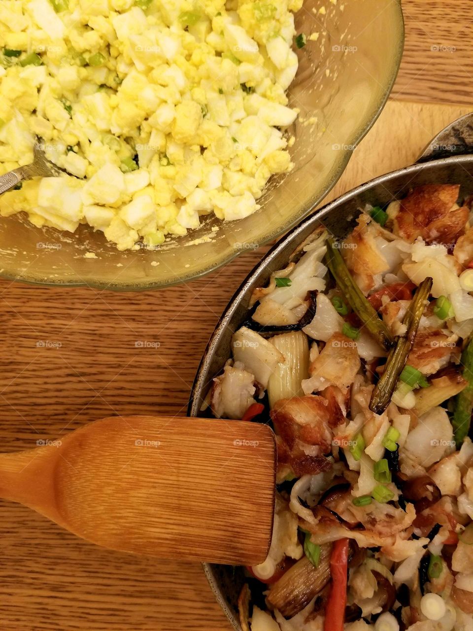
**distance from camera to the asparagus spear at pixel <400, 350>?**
approx. 31.8 cm

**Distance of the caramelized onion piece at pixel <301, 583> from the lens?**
approx. 31.6 cm

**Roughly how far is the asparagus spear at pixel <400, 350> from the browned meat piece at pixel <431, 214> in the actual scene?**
approx. 7.0 cm

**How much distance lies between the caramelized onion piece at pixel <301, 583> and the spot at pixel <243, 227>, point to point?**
approx. 17.6 cm

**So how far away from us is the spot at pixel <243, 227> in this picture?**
approx. 32.2 cm

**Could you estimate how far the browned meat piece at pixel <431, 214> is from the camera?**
approx. 32.7 cm

